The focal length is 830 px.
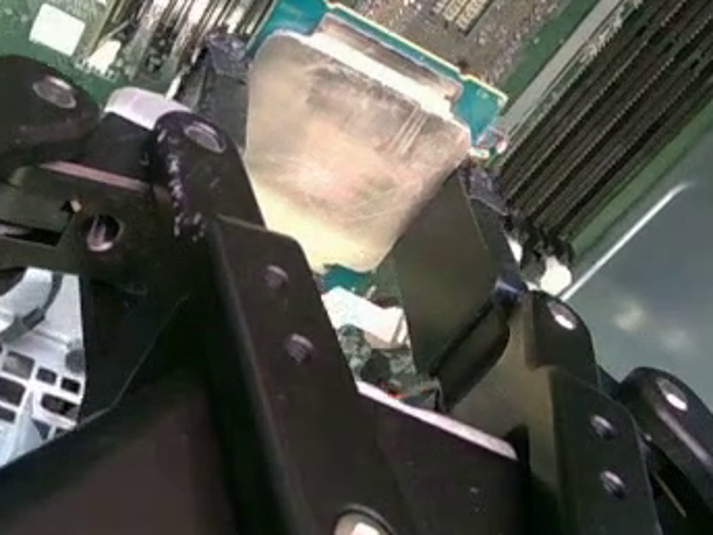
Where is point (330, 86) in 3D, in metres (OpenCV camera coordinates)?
(-0.004, -0.031, 0.138)

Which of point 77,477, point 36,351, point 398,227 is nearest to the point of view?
point 77,477

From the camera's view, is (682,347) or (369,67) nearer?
(369,67)

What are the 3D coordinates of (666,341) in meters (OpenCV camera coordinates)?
(0.088, 0.021, 0.246)

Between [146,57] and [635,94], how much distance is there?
0.143 meters

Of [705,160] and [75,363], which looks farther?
[75,363]

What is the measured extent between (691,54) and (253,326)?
202 mm

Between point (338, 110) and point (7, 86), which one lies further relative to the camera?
point (338, 110)

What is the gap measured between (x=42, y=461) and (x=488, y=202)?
0.330 feet

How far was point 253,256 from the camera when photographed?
8.8cm

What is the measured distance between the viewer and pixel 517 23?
230 millimetres

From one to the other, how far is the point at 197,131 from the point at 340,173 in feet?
0.138

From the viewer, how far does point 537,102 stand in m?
0.248

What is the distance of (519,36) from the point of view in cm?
23.2

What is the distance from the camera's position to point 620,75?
0.802ft

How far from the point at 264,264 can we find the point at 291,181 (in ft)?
0.211

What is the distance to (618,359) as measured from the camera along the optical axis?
0.259 meters

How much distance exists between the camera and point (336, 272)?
6.51 inches

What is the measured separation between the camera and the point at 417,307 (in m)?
0.145

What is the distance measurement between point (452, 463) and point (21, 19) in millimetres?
192

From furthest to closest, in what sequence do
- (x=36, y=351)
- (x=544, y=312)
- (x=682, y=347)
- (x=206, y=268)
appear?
(x=36, y=351) > (x=682, y=347) > (x=544, y=312) > (x=206, y=268)

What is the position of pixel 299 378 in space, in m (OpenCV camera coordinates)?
(-0.005, 0.010, 0.076)

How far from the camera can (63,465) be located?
0.208 ft
